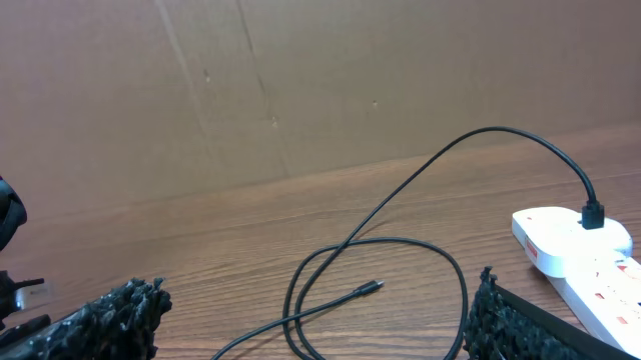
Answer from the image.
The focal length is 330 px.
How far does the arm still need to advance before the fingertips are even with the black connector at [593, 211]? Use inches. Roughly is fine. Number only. 6
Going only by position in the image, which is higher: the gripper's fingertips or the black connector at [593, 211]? the black connector at [593, 211]
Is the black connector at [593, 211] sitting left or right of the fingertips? right
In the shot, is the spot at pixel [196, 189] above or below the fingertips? above
